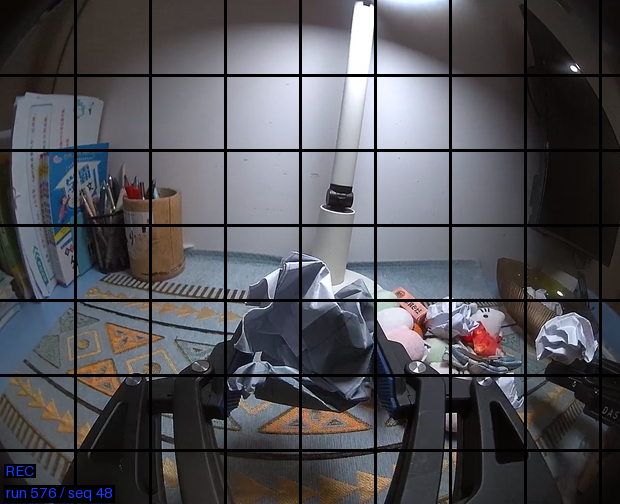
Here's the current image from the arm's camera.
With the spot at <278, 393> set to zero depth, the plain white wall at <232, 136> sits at twenty-three centimetres.
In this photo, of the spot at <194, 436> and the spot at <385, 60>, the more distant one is the spot at <385, 60>.
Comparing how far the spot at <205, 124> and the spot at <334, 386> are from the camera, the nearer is the spot at <334, 386>.
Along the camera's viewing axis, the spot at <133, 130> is twenty-nine centimetres out.
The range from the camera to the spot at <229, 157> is thirty-three centimetres.
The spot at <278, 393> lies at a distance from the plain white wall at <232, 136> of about thirty-five centimetres.
